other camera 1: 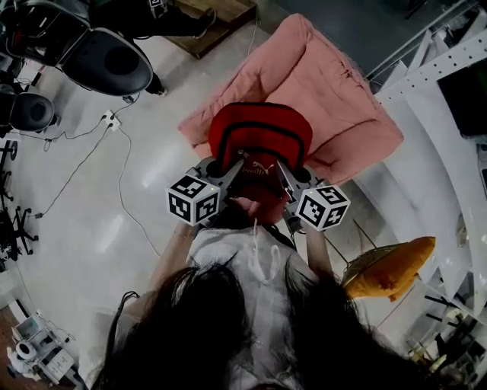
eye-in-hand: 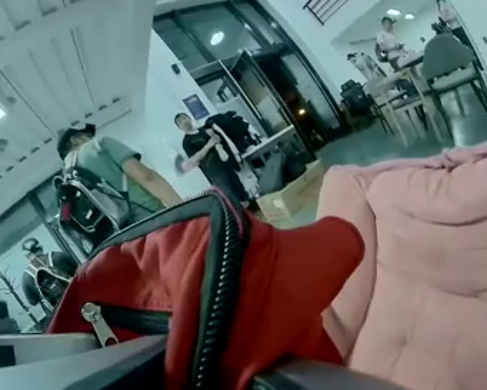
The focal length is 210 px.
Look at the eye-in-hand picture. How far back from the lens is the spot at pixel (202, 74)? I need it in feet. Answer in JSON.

{"value_ft": 11.5}

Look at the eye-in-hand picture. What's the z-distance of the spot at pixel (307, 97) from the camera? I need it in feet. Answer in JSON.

{"value_ft": 13.9}

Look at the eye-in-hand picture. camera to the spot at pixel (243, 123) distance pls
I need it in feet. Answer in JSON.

{"value_ft": 10.7}

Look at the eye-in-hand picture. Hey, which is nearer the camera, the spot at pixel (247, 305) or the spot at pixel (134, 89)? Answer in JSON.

{"value": "spot at pixel (247, 305)"}

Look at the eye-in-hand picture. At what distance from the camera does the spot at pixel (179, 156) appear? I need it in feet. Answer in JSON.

{"value_ft": 9.6}

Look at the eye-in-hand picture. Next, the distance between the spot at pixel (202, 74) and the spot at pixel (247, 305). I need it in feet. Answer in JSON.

{"value_ft": 13.4}

